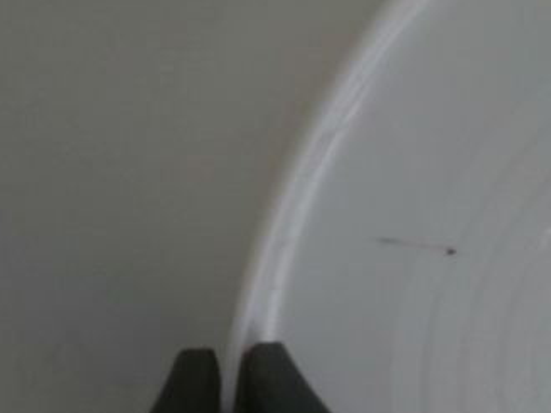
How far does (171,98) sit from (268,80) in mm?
17

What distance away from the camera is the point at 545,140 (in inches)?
5.06

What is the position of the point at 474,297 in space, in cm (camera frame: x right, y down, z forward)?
(3.3, 1.5, 13.0)

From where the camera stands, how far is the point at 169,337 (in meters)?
0.128

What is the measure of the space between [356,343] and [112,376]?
1.62 inches

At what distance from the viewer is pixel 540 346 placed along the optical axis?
0.446 feet

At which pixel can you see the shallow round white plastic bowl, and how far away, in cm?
(518, 250), 13.1 cm

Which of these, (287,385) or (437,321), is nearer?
(287,385)

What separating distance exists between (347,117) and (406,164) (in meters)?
0.012

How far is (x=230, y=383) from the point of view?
0.120 m

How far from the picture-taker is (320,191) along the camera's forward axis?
0.398ft

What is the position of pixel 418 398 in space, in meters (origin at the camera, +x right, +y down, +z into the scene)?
(0.024, 0.032, 0.131)

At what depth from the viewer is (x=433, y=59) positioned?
0.122m

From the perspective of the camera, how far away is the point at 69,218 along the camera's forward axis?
0.119 m

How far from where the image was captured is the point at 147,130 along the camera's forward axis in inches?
4.76

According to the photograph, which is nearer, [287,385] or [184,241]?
[287,385]

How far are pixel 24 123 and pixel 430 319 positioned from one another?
2.85 inches
